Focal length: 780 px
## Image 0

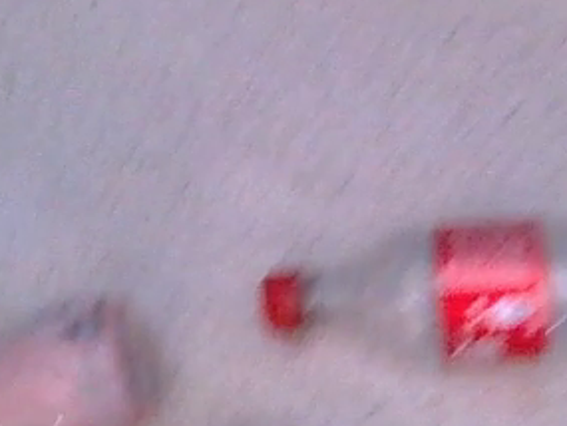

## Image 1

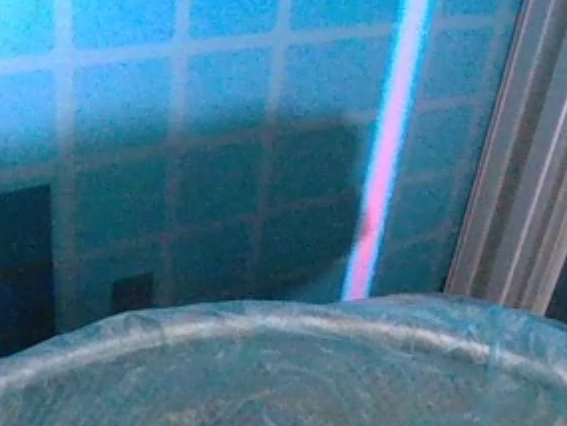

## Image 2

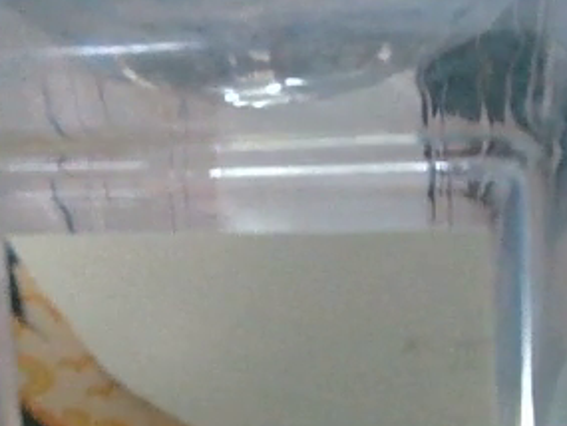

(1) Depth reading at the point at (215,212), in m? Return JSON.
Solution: {"answer_m": 0.054}
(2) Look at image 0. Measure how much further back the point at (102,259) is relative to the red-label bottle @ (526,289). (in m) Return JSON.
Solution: {"answer_m": 0.095}
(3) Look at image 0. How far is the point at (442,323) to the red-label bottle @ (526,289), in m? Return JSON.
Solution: {"answer_m": 0.038}
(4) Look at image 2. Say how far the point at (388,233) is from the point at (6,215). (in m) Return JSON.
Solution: {"answer_m": 0.027}
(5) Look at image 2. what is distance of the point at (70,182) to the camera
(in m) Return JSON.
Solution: {"answer_m": 0.055}
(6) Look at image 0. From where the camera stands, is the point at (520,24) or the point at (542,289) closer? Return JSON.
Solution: {"answer": "point at (542,289)"}
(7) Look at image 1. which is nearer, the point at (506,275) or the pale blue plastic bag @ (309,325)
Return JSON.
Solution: {"answer": "pale blue plastic bag @ (309,325)"}
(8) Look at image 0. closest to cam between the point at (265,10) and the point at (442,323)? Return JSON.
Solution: {"answer": "point at (442,323)"}
